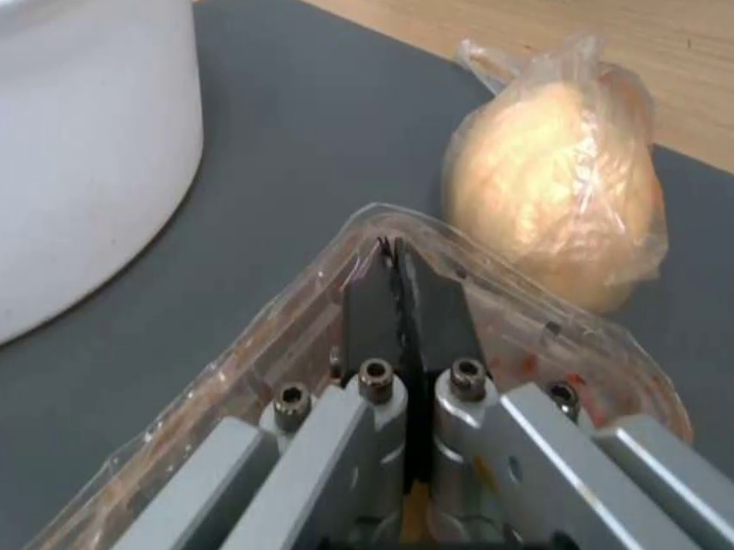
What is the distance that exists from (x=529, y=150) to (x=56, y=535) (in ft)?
0.588

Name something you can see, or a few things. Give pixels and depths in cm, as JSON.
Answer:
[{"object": "knotted bag", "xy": [553, 195], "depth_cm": 14.2}]

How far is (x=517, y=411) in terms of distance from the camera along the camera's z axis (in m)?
0.078

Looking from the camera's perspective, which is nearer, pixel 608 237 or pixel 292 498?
pixel 292 498

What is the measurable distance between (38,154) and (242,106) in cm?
14.5

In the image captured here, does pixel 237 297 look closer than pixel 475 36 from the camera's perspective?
Yes

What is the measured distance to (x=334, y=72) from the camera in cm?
29.0

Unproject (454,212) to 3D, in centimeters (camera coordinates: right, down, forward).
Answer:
(3.4, -1.8, 16.3)

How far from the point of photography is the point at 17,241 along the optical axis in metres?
0.142

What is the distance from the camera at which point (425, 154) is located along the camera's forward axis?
0.236 meters

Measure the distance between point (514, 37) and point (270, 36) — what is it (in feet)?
0.623

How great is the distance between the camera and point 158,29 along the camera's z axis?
16.3cm

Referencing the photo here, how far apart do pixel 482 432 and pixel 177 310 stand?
142 millimetres

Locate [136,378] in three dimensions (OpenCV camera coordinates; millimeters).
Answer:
(-91, 31, 163)

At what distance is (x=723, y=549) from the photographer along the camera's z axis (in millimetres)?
62

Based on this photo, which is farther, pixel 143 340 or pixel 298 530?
pixel 143 340

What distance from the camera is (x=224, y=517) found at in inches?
2.66

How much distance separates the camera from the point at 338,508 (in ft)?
0.239
